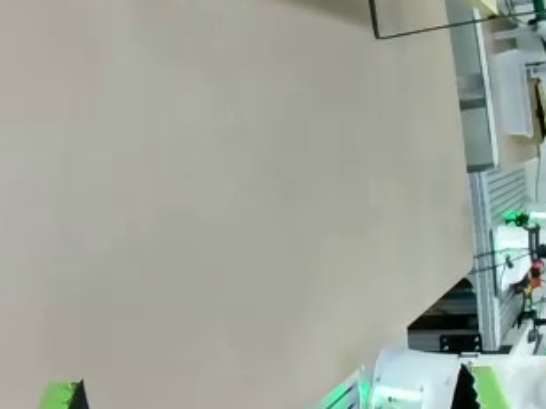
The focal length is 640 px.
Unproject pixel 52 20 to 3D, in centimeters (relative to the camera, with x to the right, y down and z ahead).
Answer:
(-12.8, -10.9, 35.1)

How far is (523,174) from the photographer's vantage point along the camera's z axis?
2.934 m

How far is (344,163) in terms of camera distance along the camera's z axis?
691 millimetres

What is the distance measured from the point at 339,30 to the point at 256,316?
357 mm

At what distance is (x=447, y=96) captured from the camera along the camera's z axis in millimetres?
1092

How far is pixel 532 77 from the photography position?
259.1cm

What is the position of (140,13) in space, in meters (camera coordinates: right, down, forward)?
(-0.089, -0.132, 0.420)

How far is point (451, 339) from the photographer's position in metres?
2.173

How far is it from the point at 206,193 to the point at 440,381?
69.1cm

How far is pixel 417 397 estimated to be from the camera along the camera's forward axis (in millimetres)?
1002

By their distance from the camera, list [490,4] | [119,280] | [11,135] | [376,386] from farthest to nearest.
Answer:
[376,386] → [490,4] → [119,280] → [11,135]

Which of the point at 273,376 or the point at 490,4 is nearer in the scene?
the point at 273,376

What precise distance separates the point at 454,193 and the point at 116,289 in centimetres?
81.3

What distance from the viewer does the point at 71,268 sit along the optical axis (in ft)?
1.163

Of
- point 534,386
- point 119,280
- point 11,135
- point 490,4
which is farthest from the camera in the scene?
point 534,386

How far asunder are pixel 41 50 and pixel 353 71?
0.455m

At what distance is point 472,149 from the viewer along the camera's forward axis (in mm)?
2031

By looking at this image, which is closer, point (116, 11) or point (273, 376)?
point (116, 11)

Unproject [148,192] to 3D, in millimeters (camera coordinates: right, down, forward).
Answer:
(-82, -8, 417)

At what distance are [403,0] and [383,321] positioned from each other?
1.585 ft

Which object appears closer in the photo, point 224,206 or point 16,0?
point 16,0

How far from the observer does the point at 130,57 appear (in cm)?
41.0

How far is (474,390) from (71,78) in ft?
1.007
